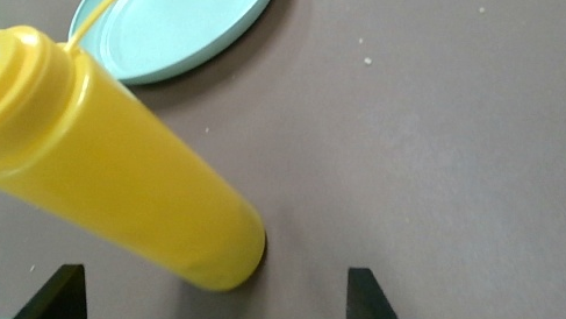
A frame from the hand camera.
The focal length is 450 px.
After flipping this image so top swaps with bottom, is the mint green plate at column 190, row 7 on the left or right?
Answer: left
With the camera turning rightward, would whatever is at the centre of the current view leave the shot earlier or later than the yellow squeeze bottle at column 40, row 120?
Answer: later
After a top-bottom mirror of this image, would the yellow squeeze bottle at column 40, row 120 sit in the right or left half?
Answer: left
